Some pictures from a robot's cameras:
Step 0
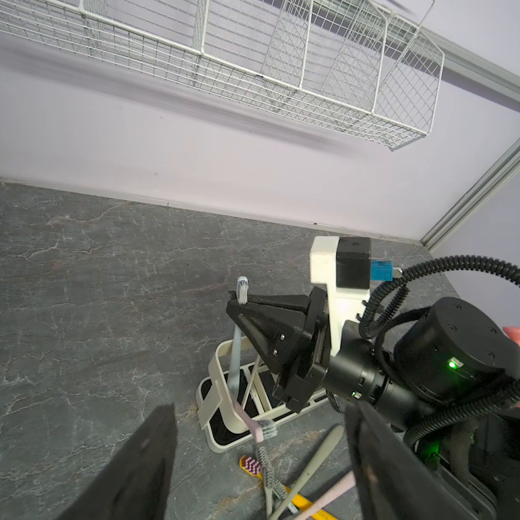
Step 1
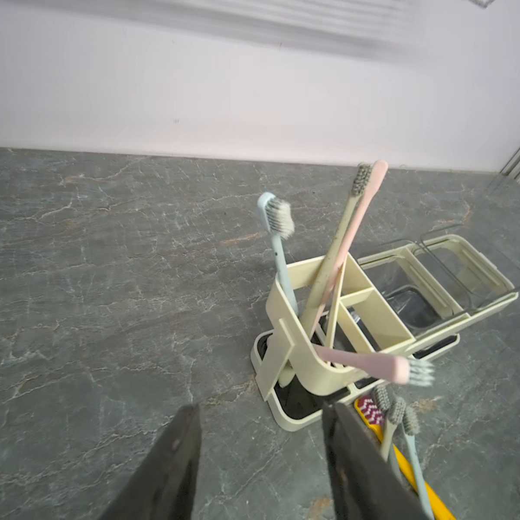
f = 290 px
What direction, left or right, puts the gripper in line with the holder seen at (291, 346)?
Compared with the jaws, the holder seen at (291, 346) is off to the right.
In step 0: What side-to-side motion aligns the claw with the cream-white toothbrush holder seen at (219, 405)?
Taken left-right from the claw, the cream-white toothbrush holder seen at (219, 405) is located 0.040 metres to the left.
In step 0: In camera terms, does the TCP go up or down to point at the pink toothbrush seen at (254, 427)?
In the camera picture, the vertical way to aim at the pink toothbrush seen at (254, 427) is down.
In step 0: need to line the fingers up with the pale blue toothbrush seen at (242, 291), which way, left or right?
Horizontally, the pale blue toothbrush seen at (242, 291) is offset from the gripper to the left.
